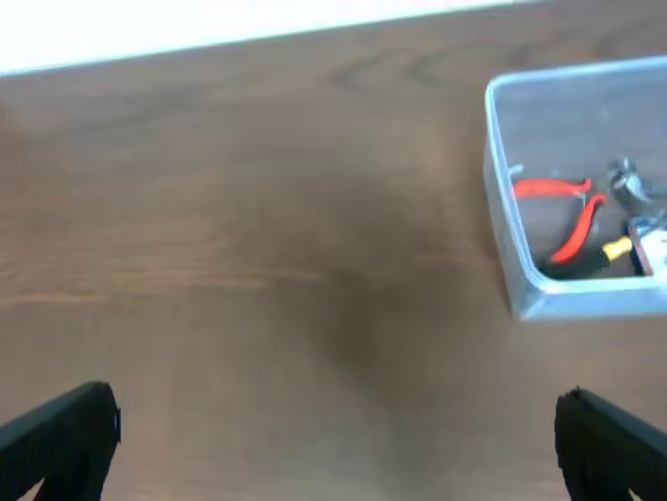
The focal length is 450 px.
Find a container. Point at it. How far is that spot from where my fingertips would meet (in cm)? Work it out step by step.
Where the fingertips would meet: pixel (333, 411), depth ≈ 9.5 cm
Container: pixel (512, 223), depth ≈ 30.1 cm
Ahead = object depth − fingertip depth = 30.1 − 9.5 = 20.6 cm
Right of the fingertips ≈ 11.7 cm
Down from the fingertips ≈ -5.2 cm
Total distance = √(ahead² + right² + down²) = √(20.6² + 11.7² + (-5.2)²) = 24.3 cm
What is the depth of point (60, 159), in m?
0.523
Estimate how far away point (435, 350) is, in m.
0.365
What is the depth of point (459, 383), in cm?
35.1
